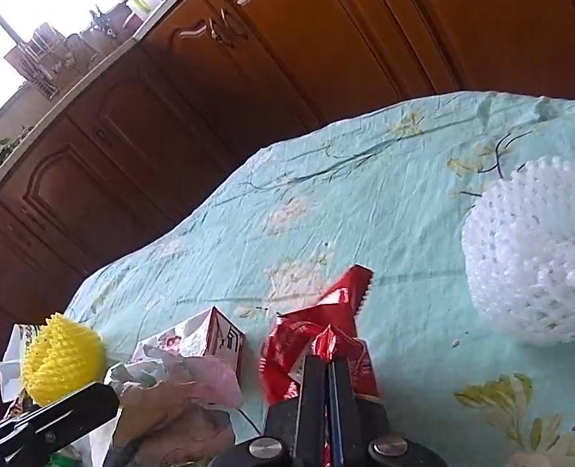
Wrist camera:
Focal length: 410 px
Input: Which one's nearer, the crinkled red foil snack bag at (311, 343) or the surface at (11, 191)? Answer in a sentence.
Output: When the crinkled red foil snack bag at (311, 343) and the surface at (11, 191) are compared by distance to the camera, the closer is the crinkled red foil snack bag at (311, 343).
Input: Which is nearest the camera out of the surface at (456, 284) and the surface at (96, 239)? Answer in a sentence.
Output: Of the surface at (456, 284) and the surface at (96, 239), nearest the camera position is the surface at (456, 284).
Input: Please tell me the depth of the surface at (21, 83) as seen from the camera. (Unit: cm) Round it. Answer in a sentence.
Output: The distance from the camera to the surface at (21, 83) is 136cm.
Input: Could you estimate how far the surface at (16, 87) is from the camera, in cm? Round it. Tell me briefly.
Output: The camera is separated from the surface at (16, 87) by 137cm.
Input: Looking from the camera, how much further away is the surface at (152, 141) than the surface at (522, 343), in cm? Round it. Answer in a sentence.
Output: The extra depth of the surface at (152, 141) over the surface at (522, 343) is 120cm.
